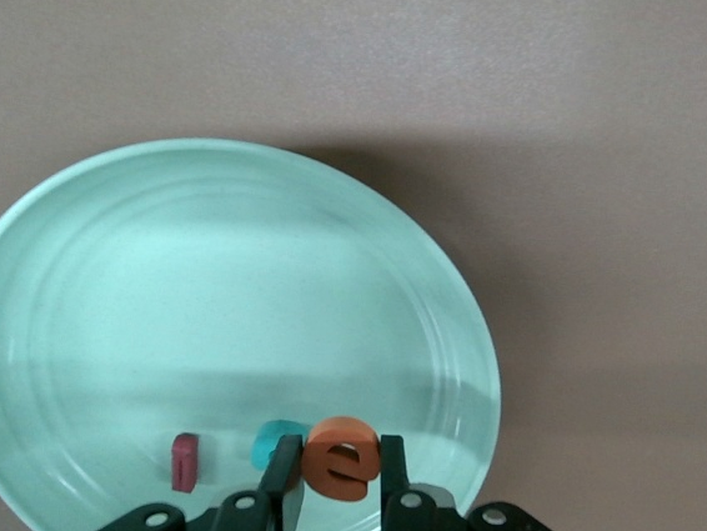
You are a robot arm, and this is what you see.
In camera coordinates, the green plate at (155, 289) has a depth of 7in.
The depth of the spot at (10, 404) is 7in.
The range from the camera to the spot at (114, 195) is 7in.
